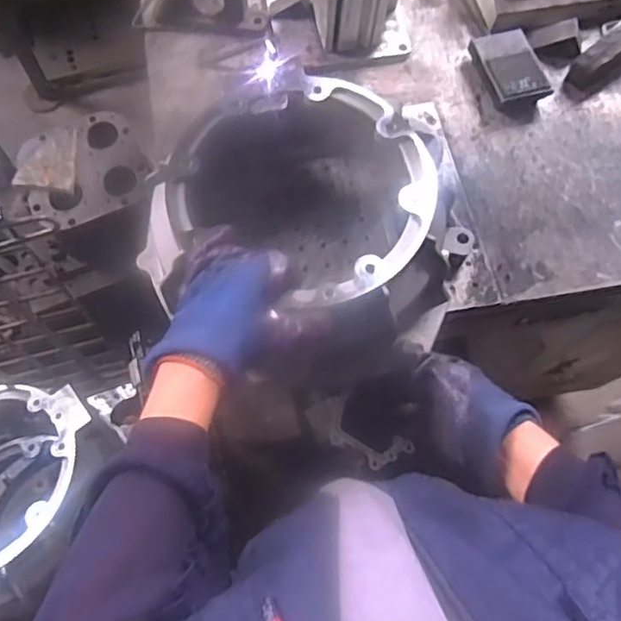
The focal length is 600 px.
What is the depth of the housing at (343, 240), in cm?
60.0
